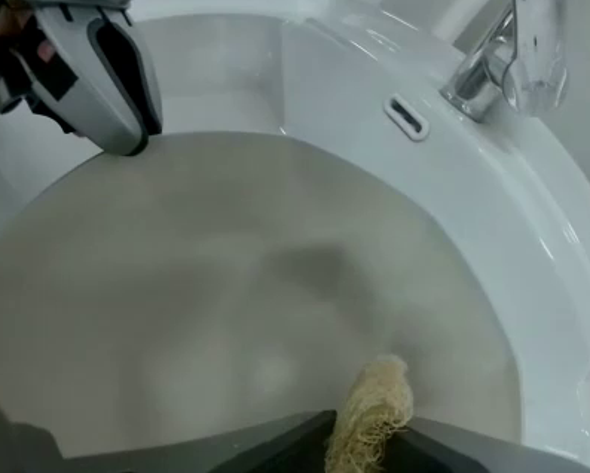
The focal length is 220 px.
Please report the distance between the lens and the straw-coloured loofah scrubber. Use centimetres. ~6.7 cm
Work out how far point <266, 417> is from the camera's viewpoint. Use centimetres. ~12.8 cm
